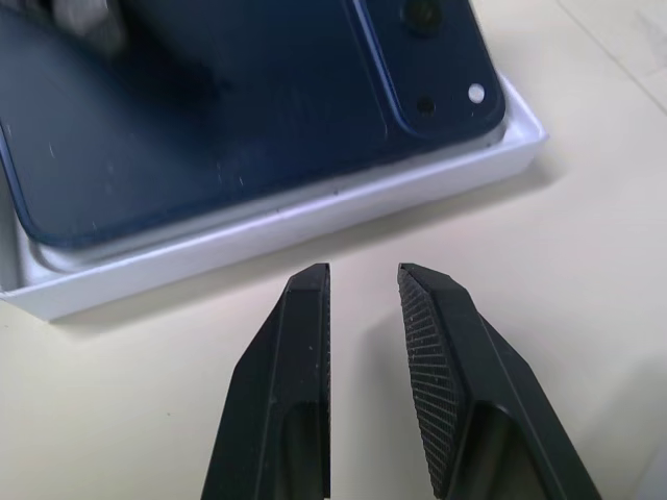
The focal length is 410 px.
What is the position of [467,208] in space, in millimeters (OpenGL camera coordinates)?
(54, 16, -158)

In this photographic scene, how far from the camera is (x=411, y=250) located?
0.483ft

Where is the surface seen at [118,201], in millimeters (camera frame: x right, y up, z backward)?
(-62, 14, -122)

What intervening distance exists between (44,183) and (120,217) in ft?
0.08

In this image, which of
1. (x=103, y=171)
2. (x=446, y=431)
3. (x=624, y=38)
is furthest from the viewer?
(x=624, y=38)

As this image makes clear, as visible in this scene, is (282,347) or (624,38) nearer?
(282,347)

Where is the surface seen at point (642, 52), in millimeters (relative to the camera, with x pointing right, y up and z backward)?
(164, 103, -213)

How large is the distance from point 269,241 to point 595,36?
21.2cm

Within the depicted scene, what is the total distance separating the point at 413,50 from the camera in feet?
0.46

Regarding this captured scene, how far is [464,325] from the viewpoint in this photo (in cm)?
6.8

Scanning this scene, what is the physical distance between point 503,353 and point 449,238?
0.299ft

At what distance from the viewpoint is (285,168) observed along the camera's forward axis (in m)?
0.13

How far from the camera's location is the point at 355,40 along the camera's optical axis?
0.14 metres

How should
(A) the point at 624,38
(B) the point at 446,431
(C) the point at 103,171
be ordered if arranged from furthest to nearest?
(A) the point at 624,38
(C) the point at 103,171
(B) the point at 446,431

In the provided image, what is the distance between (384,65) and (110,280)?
11.2cm

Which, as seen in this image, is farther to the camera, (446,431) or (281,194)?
(281,194)

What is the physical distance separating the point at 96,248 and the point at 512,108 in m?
0.16

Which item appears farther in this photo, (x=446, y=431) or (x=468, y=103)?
(x=468, y=103)

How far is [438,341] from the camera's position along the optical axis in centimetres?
6.8

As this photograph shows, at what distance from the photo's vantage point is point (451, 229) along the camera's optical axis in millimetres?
153

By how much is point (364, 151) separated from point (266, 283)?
0.06 meters

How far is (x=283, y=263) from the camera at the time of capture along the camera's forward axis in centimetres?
14.1

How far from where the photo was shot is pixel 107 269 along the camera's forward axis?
0.12 m
